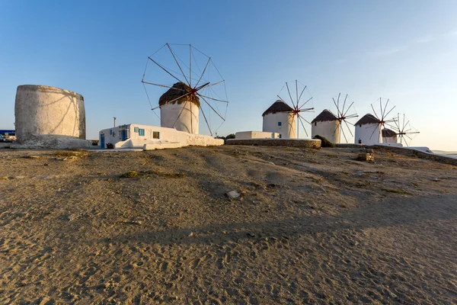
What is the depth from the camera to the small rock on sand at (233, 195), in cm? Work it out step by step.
Edge pixels: (226, 196), (240, 193)
True size parallel to the image plane ~ 34.8 cm
Apparent size = sqrt((240 - 226)**2 + (196 - 193)**2) = 14 px
Focal length ~ 210 px
Depth = focal length * true size / apparent size = 210 * 34.8 / 14 = 522.0 cm
